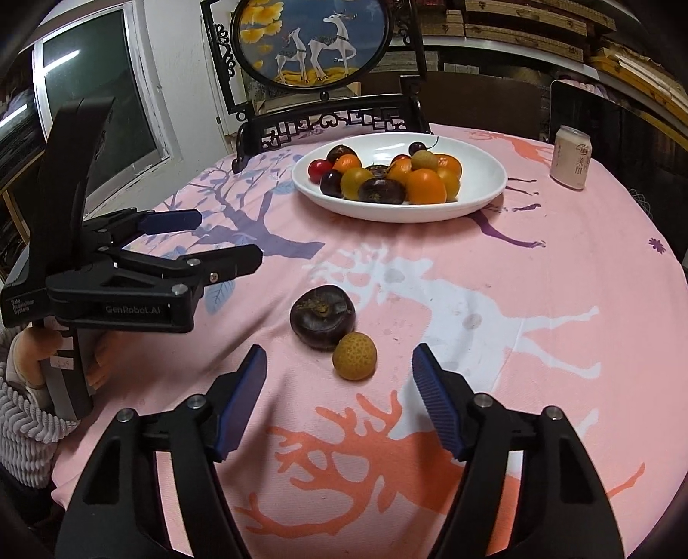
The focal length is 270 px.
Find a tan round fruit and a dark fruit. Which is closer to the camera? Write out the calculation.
Tan round fruit: at (354, 357), depth ≈ 13.1 cm
Dark fruit: at (323, 315), depth ≈ 15.3 cm
Comparison: 13.1 < 15.3
Closer to the camera: tan round fruit
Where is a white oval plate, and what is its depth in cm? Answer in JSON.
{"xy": [483, 179], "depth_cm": 26.2}
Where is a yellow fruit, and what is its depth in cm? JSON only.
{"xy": [447, 175], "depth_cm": 22.4}
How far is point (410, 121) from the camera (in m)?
0.44
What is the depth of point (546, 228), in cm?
20.6
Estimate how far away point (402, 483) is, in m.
0.09
